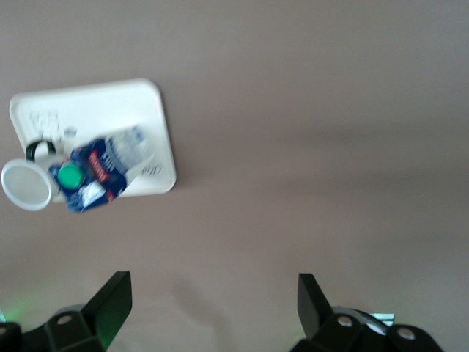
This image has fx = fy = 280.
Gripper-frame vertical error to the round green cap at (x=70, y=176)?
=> up: 35 millimeters
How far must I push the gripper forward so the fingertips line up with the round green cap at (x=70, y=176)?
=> 227 millimeters
